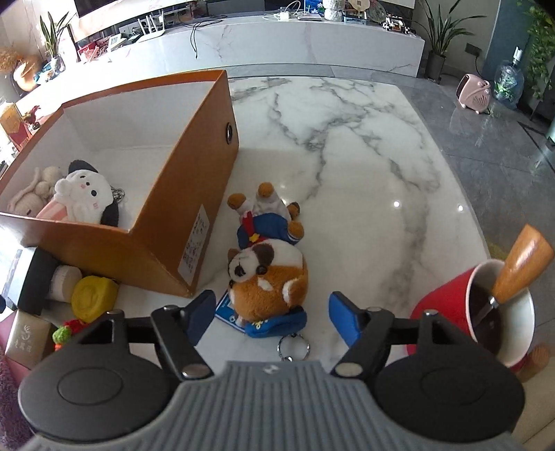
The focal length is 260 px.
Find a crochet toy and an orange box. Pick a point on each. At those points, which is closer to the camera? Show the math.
Crochet toy: at (269, 273), depth ≈ 18.1 cm
Orange box: at (162, 139), depth ≈ 33.6 cm
Comparison: 18.1 < 33.6
Closer to the camera: crochet toy
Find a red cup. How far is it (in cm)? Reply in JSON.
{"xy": [450, 299], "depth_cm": 14.7}
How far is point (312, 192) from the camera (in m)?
0.292
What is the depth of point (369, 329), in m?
0.080
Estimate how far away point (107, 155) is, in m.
0.352
